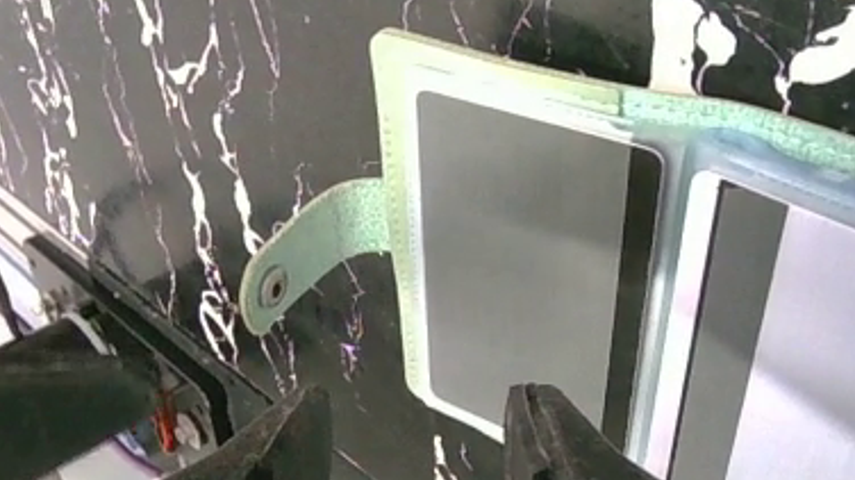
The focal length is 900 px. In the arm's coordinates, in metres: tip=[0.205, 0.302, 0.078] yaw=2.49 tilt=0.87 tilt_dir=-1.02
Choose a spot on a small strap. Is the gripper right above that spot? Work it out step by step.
Small strap: pixel (339, 226)
Spot straight below the gripper: (612, 283)
Error right in the picture ≈ -0.072 m
Error up in the picture ≈ -0.014 m, after correcting for the viewing angle (in raw pixels, the point is above the landing spot)
Picture right, in the arm's axes = (cos(yaw), sin(yaw)) = (cos(2.49), sin(2.49)) = (-0.795, 0.606)
Picture up, in the arm's axes = (-sin(yaw), cos(yaw)) = (-0.606, -0.795)
Move = error right × picture right + error up × picture up = -0.072 × (-0.795, 0.606) + (-0.014) × (-0.606, -0.795) = (0.066, -0.033) m
Target = tip + move = (0.205, 0.302) + (0.066, -0.033) = (0.271, 0.269) m
Distance to move = √(0.066² + (-0.033)²) = 0.074 m
Lined up (within 0.02 m)? 0.074 ≥ 0.02, so no
